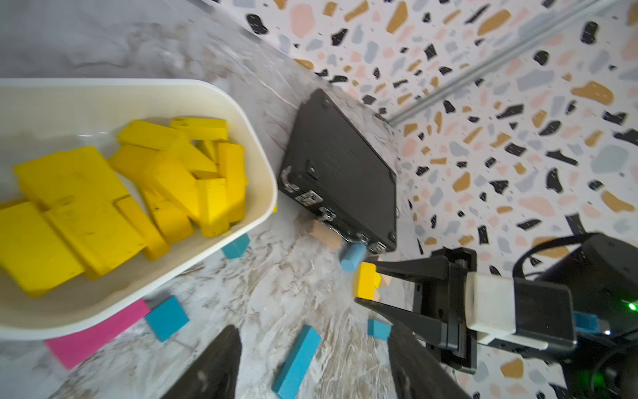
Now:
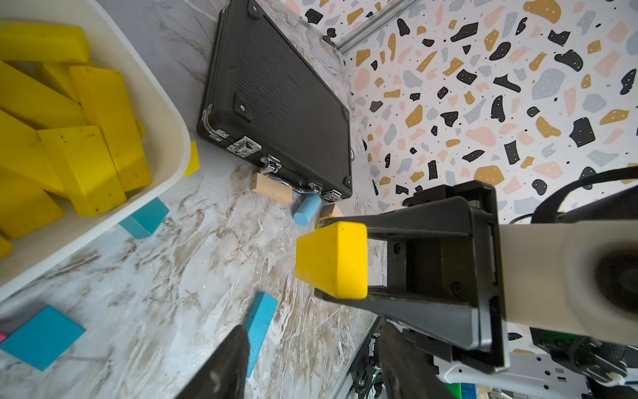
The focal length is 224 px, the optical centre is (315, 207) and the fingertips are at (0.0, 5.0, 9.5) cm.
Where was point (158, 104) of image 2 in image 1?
[260, 165]
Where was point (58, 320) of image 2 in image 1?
[176, 308]
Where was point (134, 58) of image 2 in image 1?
[254, 138]
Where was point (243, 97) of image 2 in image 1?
[313, 162]
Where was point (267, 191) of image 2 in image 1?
[321, 236]
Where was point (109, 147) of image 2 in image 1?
[227, 192]
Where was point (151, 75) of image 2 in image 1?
[261, 148]
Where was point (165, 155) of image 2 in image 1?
[257, 199]
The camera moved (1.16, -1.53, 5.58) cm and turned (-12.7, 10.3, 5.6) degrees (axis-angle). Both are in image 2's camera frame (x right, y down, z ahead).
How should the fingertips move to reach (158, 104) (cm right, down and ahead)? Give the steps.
In image 1: (260, 165)
Lens distortion: small
Corrected for the turn = (260, 165) rotated by (12.7, -10.3, -5.6) degrees = (202, 114)
Disparity in x = 202 - 158 = 44 px
Pixels from centre = 202 - 315 = -113 px
Depth = (focal length * move right - pixels from centre * move ahead) / disparity = (224 * 1.16 - (-113) * 5.58) / 44 = (259.84 - (-630.54)) / 44 = 890.38 / 44 = 20.2 cm
Right of the camera: about -14.2 cm
Down from the camera: about -8.8 cm
Offset = (right, down, depth) - fingertips = (-14.2, -8.8, 20.2) - (0.0, 5.0, 9.5) = (-14.2, -13.8, 10.7) cm
Is that point where the fingertips would close? no
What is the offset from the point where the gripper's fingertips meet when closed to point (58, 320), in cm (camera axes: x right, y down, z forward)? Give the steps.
In image 1: (176, 308)
Lens distortion: small
Corrected for the turn = (176, 308) rotated by (12.7, -10.3, -5.6) degrees = (137, 277)
Disparity in x = 137 - 58 = 79 px
Pixels from centre = 137 - 315 = -178 px
Depth = (focal length * move right - pixels from centre * move ahead) / disparity = (224 * 1.16 - (-178) * 5.58) / 79 = (259.84 - (-993.24)) / 79 = 1253.08 / 79 = 15.9 cm
Right of the camera: about -18.3 cm
Down from the camera: about 7.4 cm
Offset = (right, down, depth) - fingertips = (-18.3, 7.4, 15.9) - (0.0, 5.0, 9.5) = (-18.3, 2.4, 6.4) cm
Is that point where the fingertips would close? no
